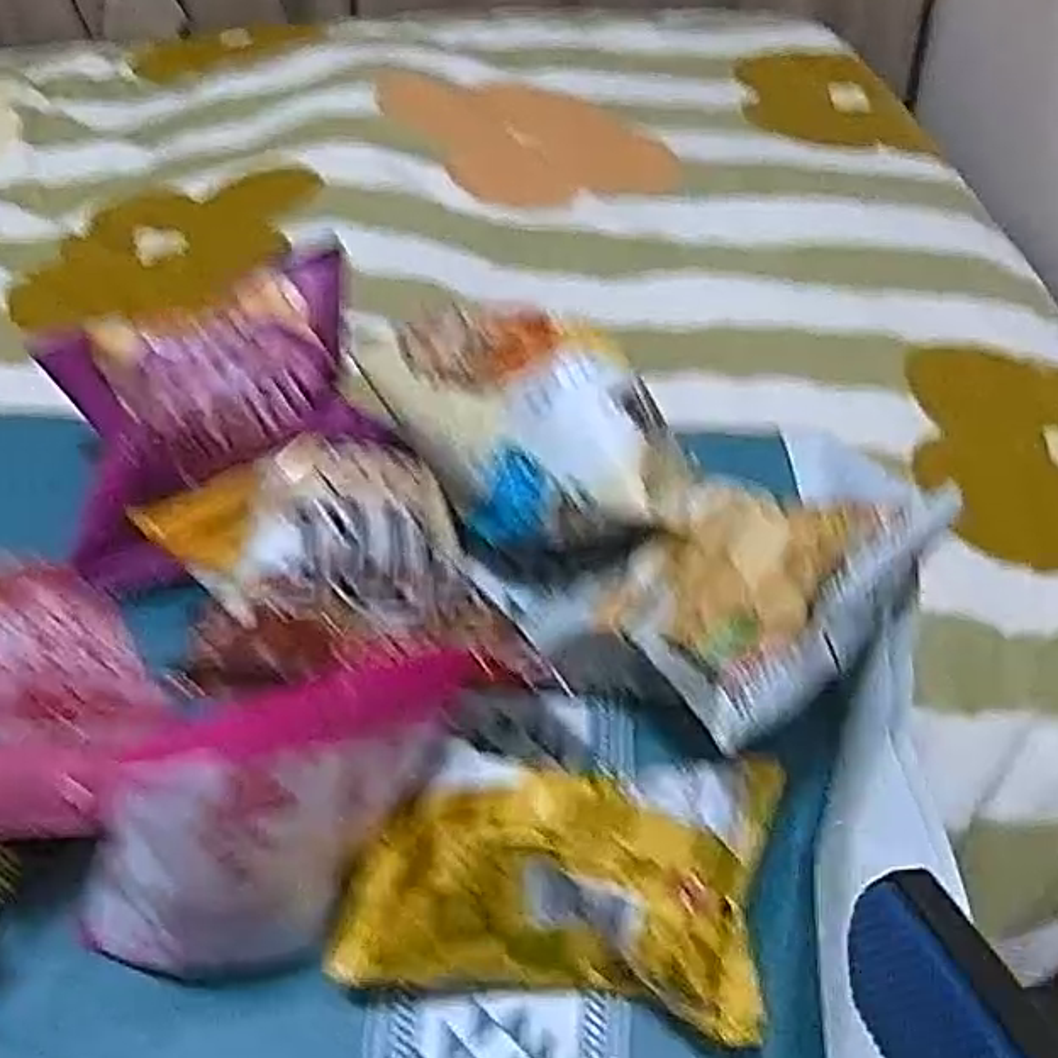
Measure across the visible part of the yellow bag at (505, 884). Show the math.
True size ≈ 10.4 cm
Opposite edges: (353, 872), (745, 903)
Apparent size = √((745 − 353)² + (903 − 872)²) = 393 px
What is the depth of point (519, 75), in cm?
106.2
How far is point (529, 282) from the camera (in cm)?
79.3
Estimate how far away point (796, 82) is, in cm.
104.6
